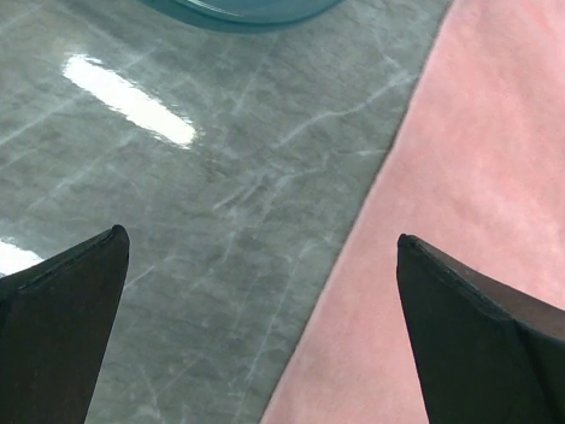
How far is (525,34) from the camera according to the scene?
0.353 metres

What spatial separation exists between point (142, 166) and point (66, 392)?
184mm

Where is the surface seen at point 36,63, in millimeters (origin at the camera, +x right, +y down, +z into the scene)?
(-138, -83, 257)

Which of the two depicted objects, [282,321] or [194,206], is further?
[282,321]

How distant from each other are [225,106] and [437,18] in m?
0.168

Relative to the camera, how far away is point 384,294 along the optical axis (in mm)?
334

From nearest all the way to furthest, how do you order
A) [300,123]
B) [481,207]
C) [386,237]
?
[300,123] → [386,237] → [481,207]

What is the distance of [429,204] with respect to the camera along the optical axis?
0.338 m

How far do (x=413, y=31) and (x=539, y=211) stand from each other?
17.3 centimetres

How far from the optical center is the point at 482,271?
1.161ft

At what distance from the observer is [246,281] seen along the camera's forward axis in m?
0.304

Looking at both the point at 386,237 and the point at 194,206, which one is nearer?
the point at 194,206

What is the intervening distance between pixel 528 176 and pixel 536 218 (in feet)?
0.113

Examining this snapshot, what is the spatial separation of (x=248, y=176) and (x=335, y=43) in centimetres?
10.6

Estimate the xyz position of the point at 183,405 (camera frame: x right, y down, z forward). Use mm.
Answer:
(-62, 121, 300)

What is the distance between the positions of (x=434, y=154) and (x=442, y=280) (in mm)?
246

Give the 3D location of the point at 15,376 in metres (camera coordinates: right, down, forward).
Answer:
(-0.051, 0.031, 0.090)

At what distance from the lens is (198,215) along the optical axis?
29.1 centimetres

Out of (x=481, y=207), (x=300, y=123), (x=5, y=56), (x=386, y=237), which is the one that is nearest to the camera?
(x=5, y=56)

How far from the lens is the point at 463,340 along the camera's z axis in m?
0.098

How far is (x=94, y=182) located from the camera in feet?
0.892

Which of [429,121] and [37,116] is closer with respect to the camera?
[37,116]

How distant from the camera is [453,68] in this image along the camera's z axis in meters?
0.337
